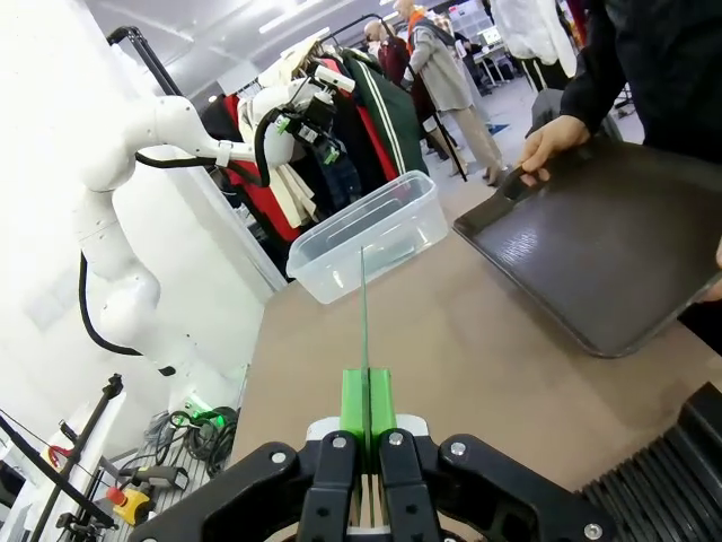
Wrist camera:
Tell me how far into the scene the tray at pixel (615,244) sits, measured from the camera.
38.0 centimeters
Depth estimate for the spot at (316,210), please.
204.5 centimeters
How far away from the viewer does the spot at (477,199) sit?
85.1 centimeters
